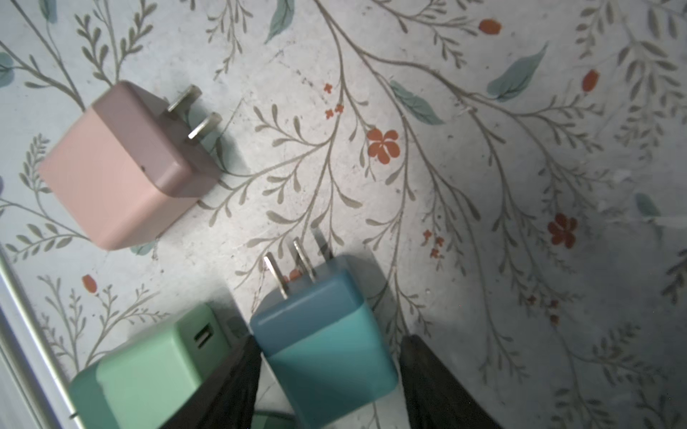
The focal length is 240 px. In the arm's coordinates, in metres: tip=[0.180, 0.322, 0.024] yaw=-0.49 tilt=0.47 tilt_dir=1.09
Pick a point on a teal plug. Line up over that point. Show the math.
Teal plug: pixel (318, 335)
Spot straight below the gripper: (336, 348)
Offset right in the picture ≈ -0.007 m
Offset up in the picture ≈ 0.010 m
Picture right, in the arm's axes = (cos(yaw), sin(yaw)) = (cos(-0.49), sin(-0.49)) = (0.882, -0.471)
Picture up, in the arm's axes = (-sin(yaw), cos(yaw)) = (0.471, 0.882)
Move = offset right × picture right + offset up × picture up = -0.007 × (0.882, -0.471) + 0.010 × (0.471, 0.882) = (-0.001, 0.012) m
New position = tip + move = (0.180, 0.322) + (-0.001, 0.012) = (0.179, 0.334) m
Length of the move = √((-0.001)² + 0.012²) = 0.012 m
Lined up to begin with (within 0.02 m)? 0.012 < 0.02, so yes
